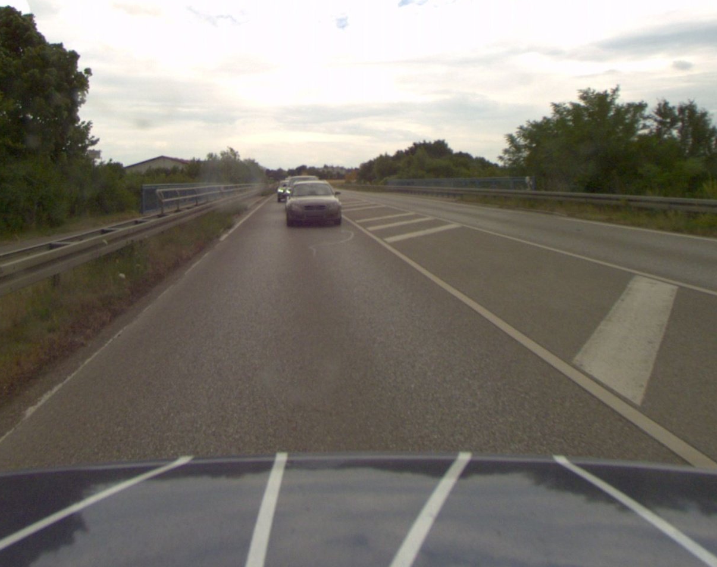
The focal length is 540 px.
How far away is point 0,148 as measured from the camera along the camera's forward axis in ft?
47.7

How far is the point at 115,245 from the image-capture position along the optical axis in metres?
7.79

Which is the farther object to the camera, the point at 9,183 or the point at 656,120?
the point at 656,120

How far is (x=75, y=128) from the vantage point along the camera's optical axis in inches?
751

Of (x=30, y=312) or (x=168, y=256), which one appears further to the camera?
(x=168, y=256)

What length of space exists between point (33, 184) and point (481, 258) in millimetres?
13208

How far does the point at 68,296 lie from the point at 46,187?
11474 millimetres

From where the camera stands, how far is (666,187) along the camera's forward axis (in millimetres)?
20135

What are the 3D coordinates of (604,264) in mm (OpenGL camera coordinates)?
(4136, 409, -10143)

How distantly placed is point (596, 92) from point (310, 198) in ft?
45.4

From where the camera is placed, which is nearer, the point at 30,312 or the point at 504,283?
the point at 30,312

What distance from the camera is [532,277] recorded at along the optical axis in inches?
355

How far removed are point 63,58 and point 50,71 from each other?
770mm

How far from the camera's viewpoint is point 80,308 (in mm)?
5962

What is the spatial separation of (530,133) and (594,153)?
4.44 meters

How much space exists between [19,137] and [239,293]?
12.8 m

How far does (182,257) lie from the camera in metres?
10.1

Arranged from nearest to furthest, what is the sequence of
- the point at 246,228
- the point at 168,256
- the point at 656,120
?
the point at 168,256
the point at 246,228
the point at 656,120

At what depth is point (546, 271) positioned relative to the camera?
31.0 feet

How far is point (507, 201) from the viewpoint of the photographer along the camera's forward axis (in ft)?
84.0

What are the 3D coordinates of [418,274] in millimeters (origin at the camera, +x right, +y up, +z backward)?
(914, 194, -9294)

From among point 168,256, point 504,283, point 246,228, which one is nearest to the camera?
point 504,283

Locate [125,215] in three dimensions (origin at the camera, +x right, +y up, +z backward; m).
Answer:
(-9.06, 2.55, -19.75)
